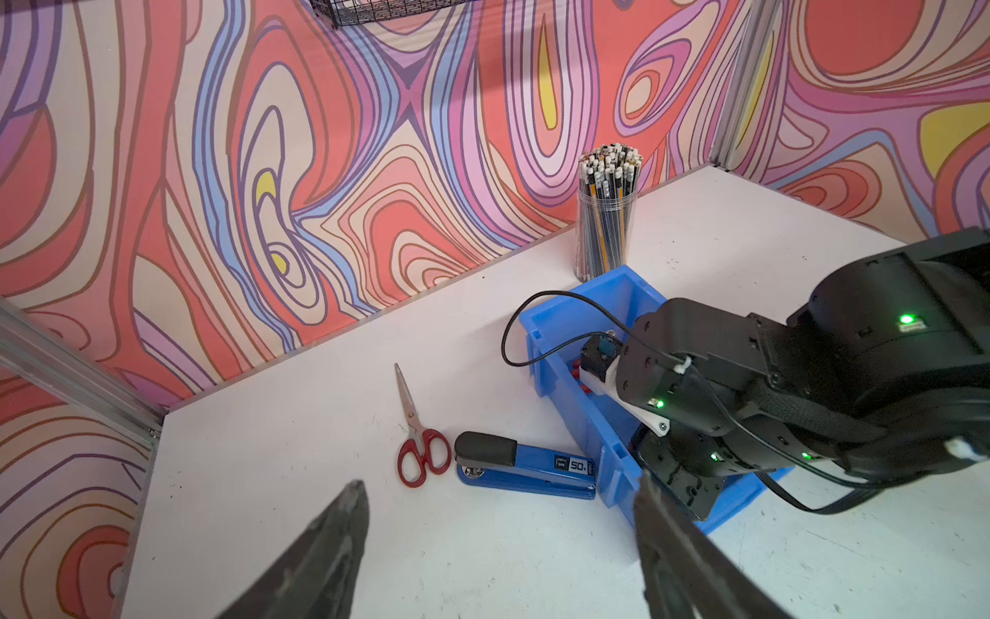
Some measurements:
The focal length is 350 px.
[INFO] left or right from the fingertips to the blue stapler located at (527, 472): right
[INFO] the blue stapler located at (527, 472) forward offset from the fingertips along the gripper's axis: 17.5 cm
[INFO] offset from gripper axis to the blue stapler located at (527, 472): right: 3.0 cm, down: 20.9 cm
